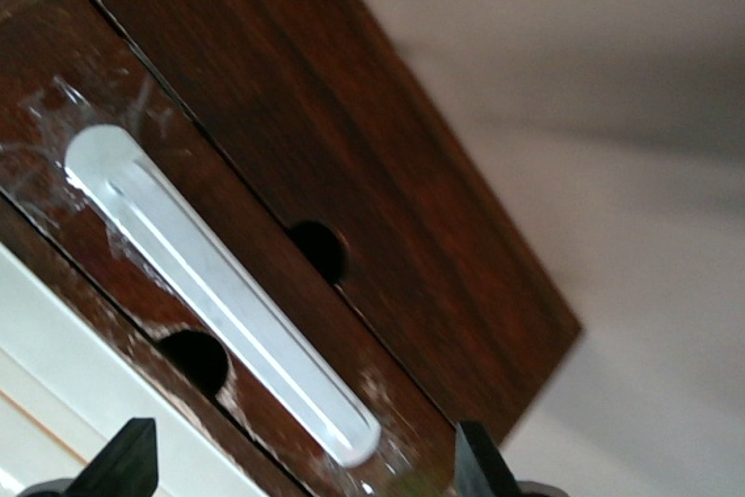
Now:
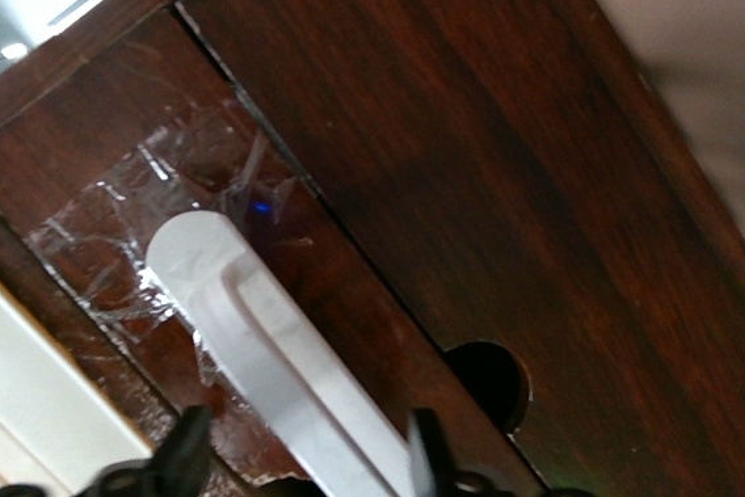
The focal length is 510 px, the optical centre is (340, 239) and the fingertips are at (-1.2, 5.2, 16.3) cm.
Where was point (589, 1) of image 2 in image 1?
[360, 4]
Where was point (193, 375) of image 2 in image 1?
[105, 252]
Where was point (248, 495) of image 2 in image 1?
[152, 344]
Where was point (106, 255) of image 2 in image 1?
[30, 159]
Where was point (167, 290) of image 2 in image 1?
[81, 184]
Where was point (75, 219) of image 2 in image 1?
[2, 131]
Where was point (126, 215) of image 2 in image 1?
[46, 129]
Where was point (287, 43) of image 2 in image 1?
[166, 14]
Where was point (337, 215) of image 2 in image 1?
[207, 132]
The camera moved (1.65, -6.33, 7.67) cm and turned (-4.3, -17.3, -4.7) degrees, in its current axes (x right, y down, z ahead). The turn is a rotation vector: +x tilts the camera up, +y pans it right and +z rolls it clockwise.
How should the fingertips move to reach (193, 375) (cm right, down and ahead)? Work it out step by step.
In image 1: (105, 252)
Lens distortion: small
Corrected for the turn = (105, 252) rotated by (4.3, 17.3, 4.7) degrees = (274, 202)
Shift in y = 202 − 375 = -173 px
Pixels from centre = 202 − 239 = -37 px
Depth = (focal length × move down − pixels from centre × move ahead) / shift = (510 × (-6.33) − (-37) × 7.67) / (-173) = (-3228.3 − (-283.79)) / (-173) = -2944.51 / (-173) = 17.0 cm
Right of the camera = (x − centre x) × depth / focal length = (193 − 340) × 17.0 / 510 = -4.9 cm
Down from the camera = (y − centre y) × depth / focal length = (375 − 239) × 17.0 / 510 = 4.5 cm
Offset = (right, down, depth) − fingertips = (-4.9, 4.5, 17.0) − (-1.2, 5.2, 16.3) = (-3.7, -0.7, 0.7) cm
Would closing now pinch that exact spot? maybe
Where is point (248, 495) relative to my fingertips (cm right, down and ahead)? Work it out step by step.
In image 1: (152, 344)
Lens distortion: small
Corrected for the turn = (152, 344) rotated by (4.3, 17.3, 4.7) degrees = (309, 291)
Shift in y = 291 − 495 = -204 px
Pixels from centre = 291 − 239 = 52 px
Depth = (focal length × move down − pixels from centre × move ahead) / shift = (510 × (-6.33) − 52 × 7.67) / (-204) = (-3228.3 − 398.84) / (-204) = -3627.14 / (-204) = 17.8 cm
Right of the camera = (x − centre x) × depth / focal length = (248 − 340) × 17.8 / 510 = -3.2 cm
Down from the camera = (y − centre y) × depth / focal length = (495 − 239) × 17.8 / 510 = 8.9 cm
Offset = (right, down, depth) − fingertips = (-3.2, 8.9, 17.8) − (-1.2, 5.2, 16.3) = (-2.0, 3.7, 1.5) cm
Would closing now pinch that exact spot? no
